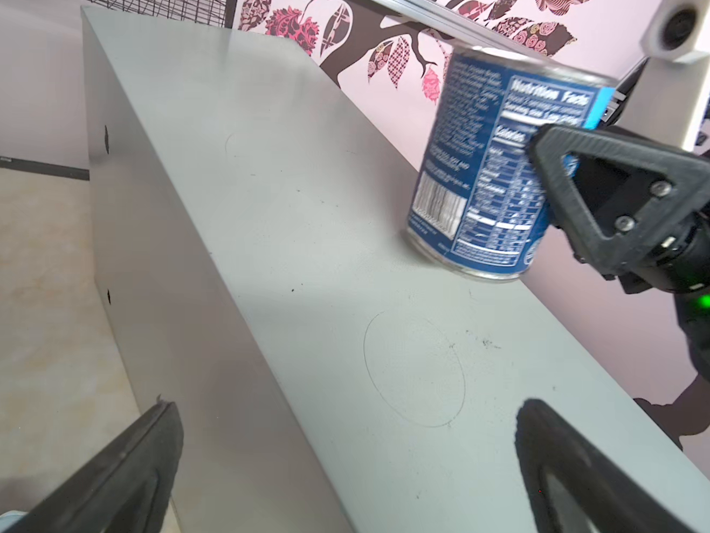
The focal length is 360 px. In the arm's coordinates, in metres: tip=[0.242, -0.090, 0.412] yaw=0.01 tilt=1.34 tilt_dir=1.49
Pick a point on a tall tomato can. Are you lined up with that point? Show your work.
Tall tomato can: pixel (477, 216)
Going straight down, the gripper lands at: (281, 493)
Error right in the image ≈ 0.082 m
Error up in the image ≈ 0.114 m
Image right, in the arm's axes = (cos(yaw), sin(yaw)) = (cos(0.01), sin(0.01)) = (1.000, 0.010)
Image up, in the arm's axes = (-sin(yaw), cos(yaw)) = (-0.010, 1.000)
Move = error right × image right + error up × image up = 0.082 × (1.000, 0.010) + 0.114 × (-0.010, 1.000) = (0.081, 0.115) m
New position = tip + move = (0.242, -0.090) + (0.081, 0.115) = (0.323, 0.025) m
Distance to move = √(0.081² + 0.115²) = 0.141 m
Lined up (within 0.02 m)? 0.141 ≥ 0.02, so no
